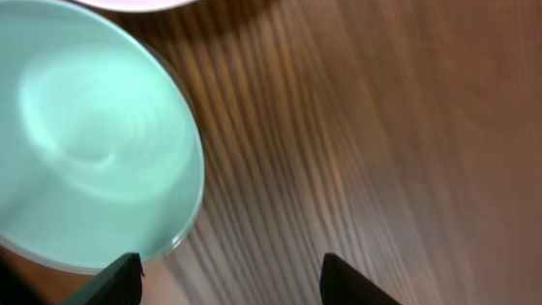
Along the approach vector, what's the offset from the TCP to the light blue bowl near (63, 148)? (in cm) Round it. 9 centimetres
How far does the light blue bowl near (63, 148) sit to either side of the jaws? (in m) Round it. Left 0.10 metres
